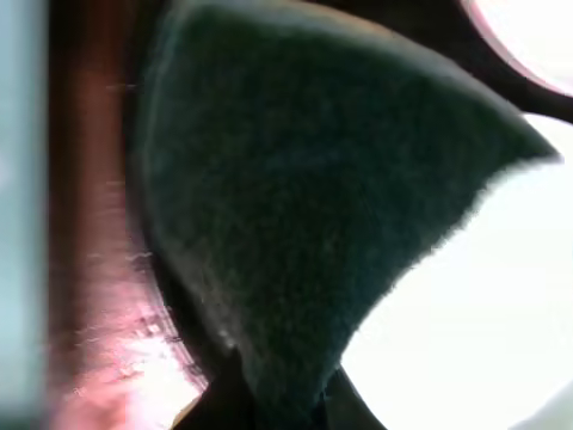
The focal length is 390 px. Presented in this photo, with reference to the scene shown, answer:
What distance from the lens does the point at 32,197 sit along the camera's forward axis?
0.452 ft

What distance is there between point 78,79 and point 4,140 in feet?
0.11

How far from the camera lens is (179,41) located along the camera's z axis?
0.396 ft

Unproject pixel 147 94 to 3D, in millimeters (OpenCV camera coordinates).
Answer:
(-47, -41, 131)

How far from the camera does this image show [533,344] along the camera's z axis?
196mm

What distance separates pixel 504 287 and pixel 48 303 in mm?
200

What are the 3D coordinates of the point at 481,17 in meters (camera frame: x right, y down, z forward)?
(0.072, -0.073, 0.144)

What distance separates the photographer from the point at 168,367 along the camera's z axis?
0.17m

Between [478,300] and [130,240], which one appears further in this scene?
[478,300]

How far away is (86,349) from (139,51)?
118 millimetres

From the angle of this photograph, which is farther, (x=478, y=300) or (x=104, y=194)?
(x=478, y=300)

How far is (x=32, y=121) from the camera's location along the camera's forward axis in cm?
13.1

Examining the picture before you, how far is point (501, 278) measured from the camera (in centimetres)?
18.4

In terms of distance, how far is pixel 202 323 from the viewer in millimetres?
158

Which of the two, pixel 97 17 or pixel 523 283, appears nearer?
pixel 97 17

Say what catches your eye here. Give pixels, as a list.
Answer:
- dark cloth (290, 204)

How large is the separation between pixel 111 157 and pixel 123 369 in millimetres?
90

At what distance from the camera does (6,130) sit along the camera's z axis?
0.13m
